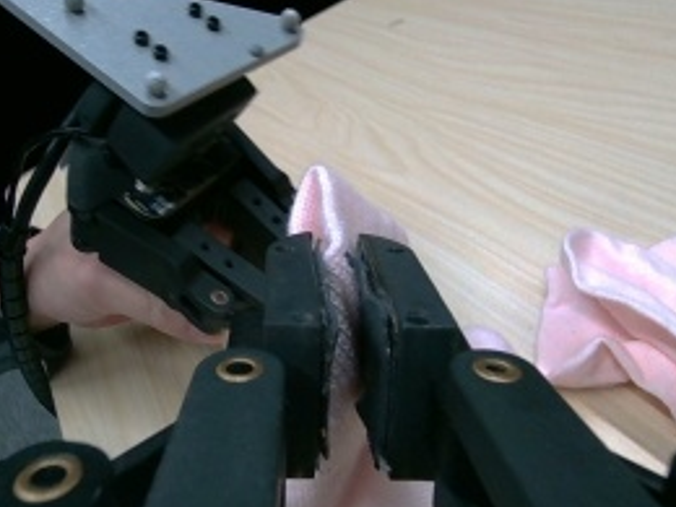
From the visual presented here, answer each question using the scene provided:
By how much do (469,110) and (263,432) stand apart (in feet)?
1.168

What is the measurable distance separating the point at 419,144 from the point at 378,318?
0.298m

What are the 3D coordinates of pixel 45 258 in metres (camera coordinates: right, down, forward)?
(-0.130, 0.002, 0.240)

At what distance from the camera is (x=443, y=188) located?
0.332 metres

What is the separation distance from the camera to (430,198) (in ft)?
1.073

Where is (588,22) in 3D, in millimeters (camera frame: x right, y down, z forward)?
(182, -170, 429)

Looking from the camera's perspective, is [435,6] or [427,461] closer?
[427,461]

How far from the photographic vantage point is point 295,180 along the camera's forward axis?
0.378m

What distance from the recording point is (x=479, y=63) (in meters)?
0.426

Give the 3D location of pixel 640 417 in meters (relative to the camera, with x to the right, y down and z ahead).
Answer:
(0.106, 0.058, 0.210)

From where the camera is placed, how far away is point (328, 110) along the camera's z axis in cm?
43.6

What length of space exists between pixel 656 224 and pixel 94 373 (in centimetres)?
28.7

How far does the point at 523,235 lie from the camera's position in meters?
0.289

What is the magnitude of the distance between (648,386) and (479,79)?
0.270 metres

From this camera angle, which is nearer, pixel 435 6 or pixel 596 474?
pixel 596 474

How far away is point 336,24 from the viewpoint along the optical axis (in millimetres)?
559

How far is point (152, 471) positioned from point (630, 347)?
19.0 cm

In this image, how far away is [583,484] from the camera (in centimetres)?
5.5

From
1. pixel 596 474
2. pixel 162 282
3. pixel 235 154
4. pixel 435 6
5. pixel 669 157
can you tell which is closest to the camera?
pixel 596 474

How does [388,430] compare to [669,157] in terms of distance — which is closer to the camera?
[388,430]

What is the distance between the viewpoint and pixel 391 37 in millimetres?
501

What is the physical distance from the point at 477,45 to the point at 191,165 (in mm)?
321

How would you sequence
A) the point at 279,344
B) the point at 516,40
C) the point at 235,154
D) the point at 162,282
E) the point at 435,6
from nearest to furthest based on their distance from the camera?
the point at 279,344, the point at 162,282, the point at 235,154, the point at 516,40, the point at 435,6
